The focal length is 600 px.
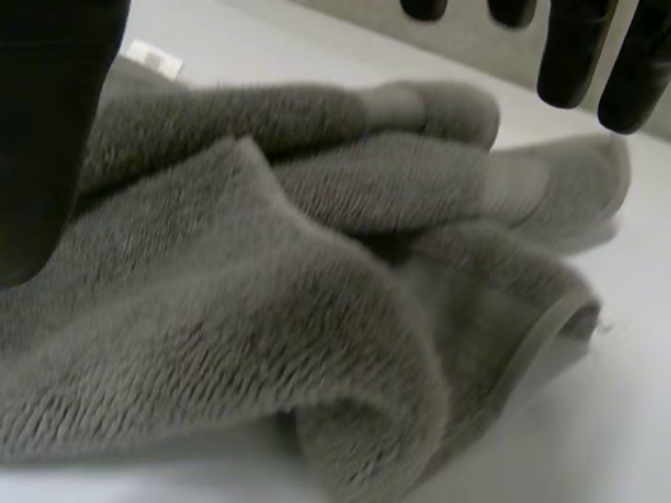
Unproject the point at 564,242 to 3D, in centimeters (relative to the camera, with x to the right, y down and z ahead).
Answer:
(14.2, -0.6, 35.8)

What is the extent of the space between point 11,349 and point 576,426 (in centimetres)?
21.0

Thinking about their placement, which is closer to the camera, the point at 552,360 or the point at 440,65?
the point at 552,360

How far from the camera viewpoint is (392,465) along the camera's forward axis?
0.180m

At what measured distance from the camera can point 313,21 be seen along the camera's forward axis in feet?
2.527

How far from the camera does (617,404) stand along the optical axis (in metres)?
0.248

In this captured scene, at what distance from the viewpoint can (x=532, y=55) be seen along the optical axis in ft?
2.180

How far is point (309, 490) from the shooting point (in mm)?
194

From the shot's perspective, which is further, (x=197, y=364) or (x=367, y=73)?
(x=367, y=73)

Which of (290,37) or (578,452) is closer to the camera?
(578,452)

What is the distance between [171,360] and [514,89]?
22.98 inches

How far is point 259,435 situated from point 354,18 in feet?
2.340

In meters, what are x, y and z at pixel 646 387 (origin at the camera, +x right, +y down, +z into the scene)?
(0.142, 0.062, 0.259)

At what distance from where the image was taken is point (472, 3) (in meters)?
0.693

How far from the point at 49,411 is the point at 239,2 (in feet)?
2.363

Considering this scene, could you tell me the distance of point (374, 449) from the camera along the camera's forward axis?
18.1 cm

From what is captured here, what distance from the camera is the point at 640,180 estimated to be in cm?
48.2
